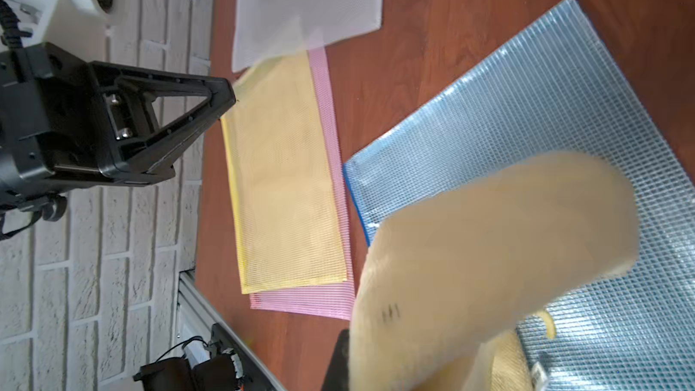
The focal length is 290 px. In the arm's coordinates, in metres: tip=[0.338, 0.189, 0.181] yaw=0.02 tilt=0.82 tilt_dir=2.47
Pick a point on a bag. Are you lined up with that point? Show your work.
Bag: at (635, 153)
Going straight down, the gripper lands at: (381, 351)
Error right in the picture ≈ 0.071 m
Error up in the picture ≈ 0.073 m
Picture right, in the arm's axes = (cos(yaw), sin(yaw)) = (cos(0.02), sin(0.02)) = (1.000, 0.020)
Picture up, in the arm's axes = (-sin(yaw), cos(yaw)) = (-0.020, 1.000)
Move = error right * picture right + error up * picture up = 0.071 * (1.000, 0.020) + 0.073 * (-0.020, 1.000) = (0.070, 0.074) m
Goal = tip + move = (0.338, 0.189) + (0.070, 0.074) = (0.408, 0.263) m
Distance to move = sqrt(0.070^2 + 0.074^2) = 0.102 m
Lined up (within 0.02 m)? 0.102 >= 0.02, so no
